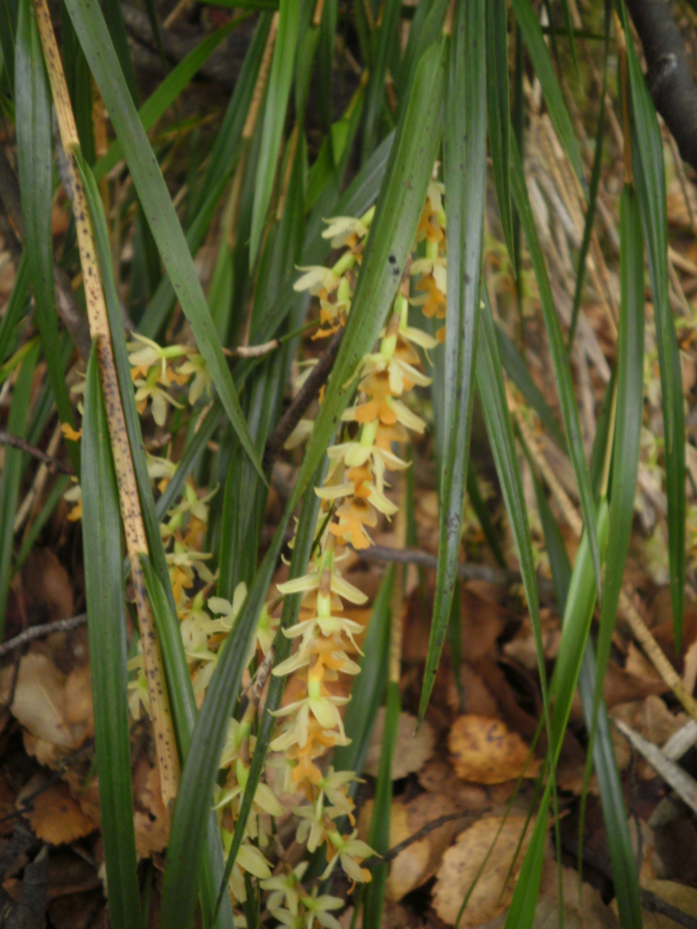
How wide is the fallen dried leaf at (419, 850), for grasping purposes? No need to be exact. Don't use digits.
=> four centimetres
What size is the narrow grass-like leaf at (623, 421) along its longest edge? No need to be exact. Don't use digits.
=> eighteen centimetres
